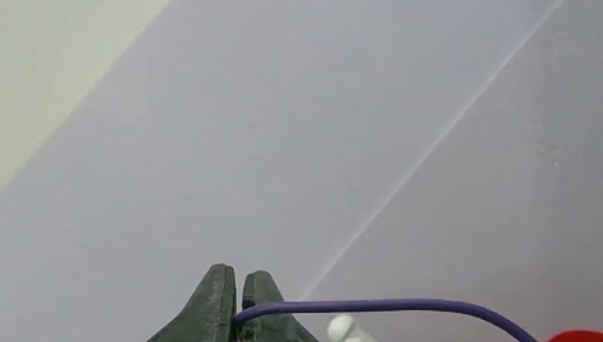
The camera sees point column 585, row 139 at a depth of 74.4 centimetres.
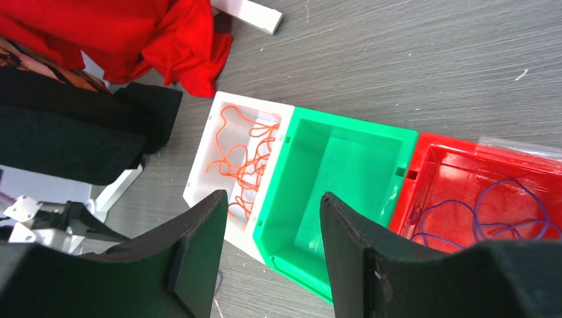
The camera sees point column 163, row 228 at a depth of 9.3 centimetres.
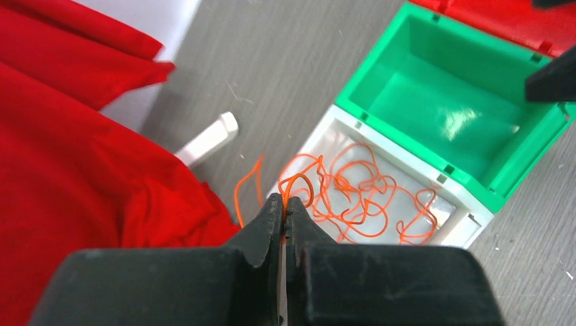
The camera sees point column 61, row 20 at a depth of 27.2 centimetres.
